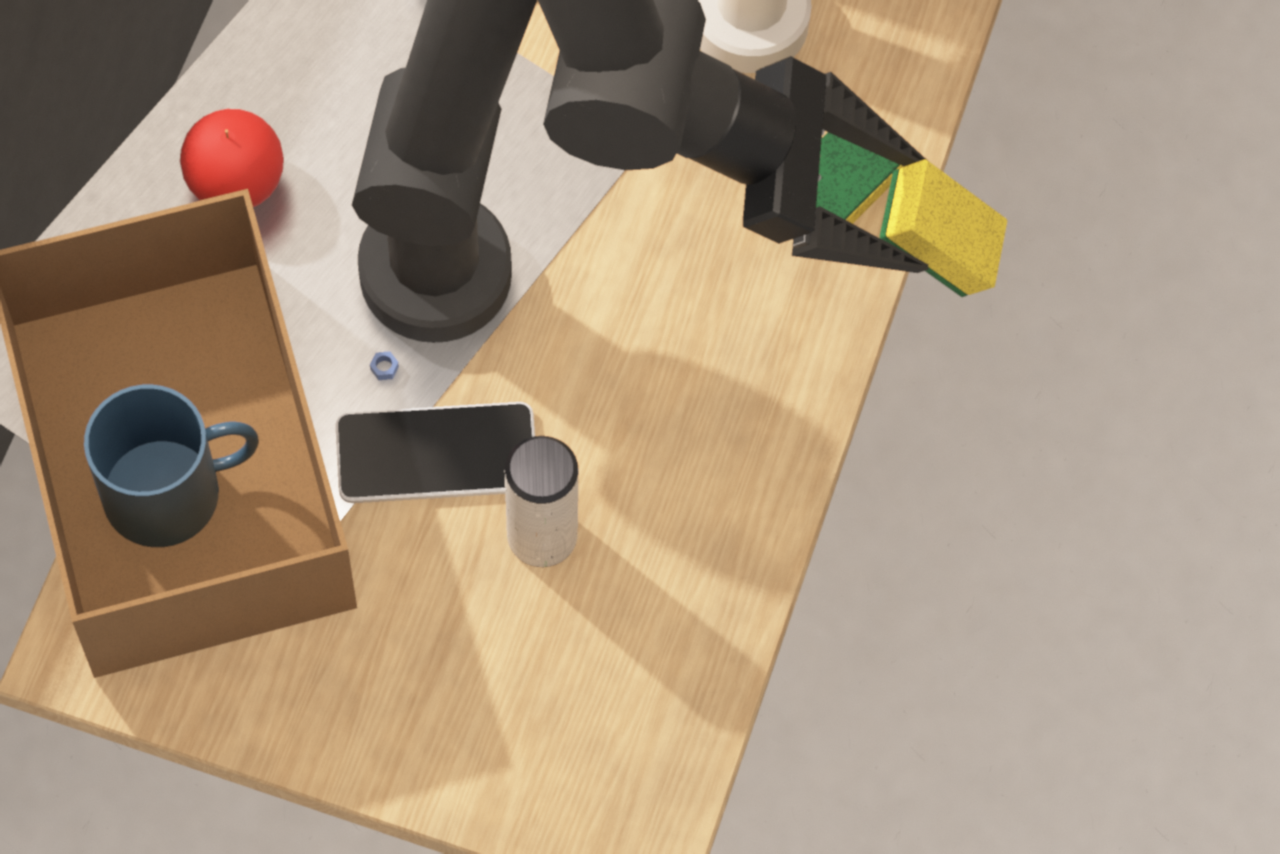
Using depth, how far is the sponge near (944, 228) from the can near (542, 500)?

34 cm

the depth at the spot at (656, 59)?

211 cm

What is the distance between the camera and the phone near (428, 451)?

249 cm

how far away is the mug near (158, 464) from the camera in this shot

248 cm

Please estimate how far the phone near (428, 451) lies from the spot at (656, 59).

49 cm

